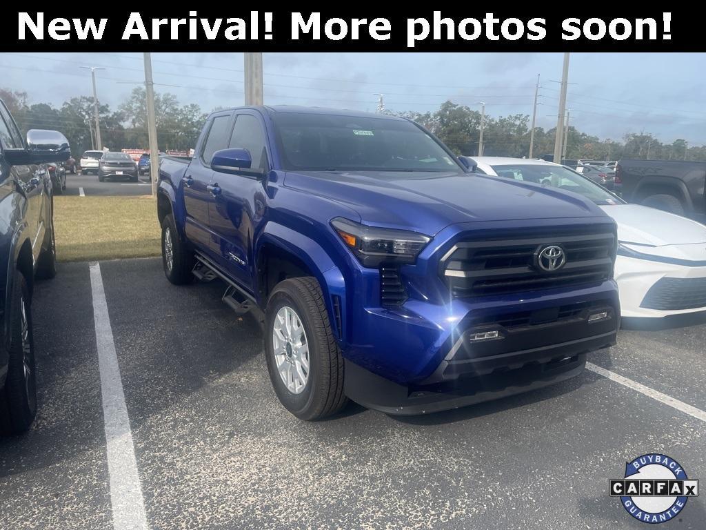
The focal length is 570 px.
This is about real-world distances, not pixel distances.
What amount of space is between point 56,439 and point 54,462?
24 centimetres

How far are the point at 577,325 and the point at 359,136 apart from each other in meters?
2.21

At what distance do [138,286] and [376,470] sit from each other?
4.45 m

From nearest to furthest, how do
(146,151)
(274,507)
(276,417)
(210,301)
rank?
(274,507) → (276,417) → (210,301) → (146,151)

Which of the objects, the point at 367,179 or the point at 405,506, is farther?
the point at 367,179

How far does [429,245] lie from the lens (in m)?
2.72

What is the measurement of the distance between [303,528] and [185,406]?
4.54 ft

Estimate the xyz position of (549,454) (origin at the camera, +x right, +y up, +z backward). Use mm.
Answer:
(1052, -1015, -3074)

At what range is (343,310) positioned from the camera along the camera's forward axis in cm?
284

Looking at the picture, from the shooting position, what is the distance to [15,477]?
2.78 metres

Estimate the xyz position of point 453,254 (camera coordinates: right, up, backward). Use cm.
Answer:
(47, 5, -270)

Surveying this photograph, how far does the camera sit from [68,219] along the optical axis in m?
12.0

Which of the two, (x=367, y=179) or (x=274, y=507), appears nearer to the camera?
(x=274, y=507)

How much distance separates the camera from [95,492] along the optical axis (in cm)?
269

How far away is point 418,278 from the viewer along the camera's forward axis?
8.91 ft

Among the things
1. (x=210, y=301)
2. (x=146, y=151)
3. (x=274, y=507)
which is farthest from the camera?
(x=146, y=151)

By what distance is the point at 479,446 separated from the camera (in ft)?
10.4

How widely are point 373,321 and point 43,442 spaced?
1926 millimetres

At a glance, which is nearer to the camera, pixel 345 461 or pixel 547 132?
pixel 345 461

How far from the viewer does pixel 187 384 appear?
12.7 feet

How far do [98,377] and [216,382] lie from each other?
2.70 ft

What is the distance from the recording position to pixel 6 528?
243 cm

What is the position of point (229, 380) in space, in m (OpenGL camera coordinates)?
(-0.85, -0.80, -3.95)
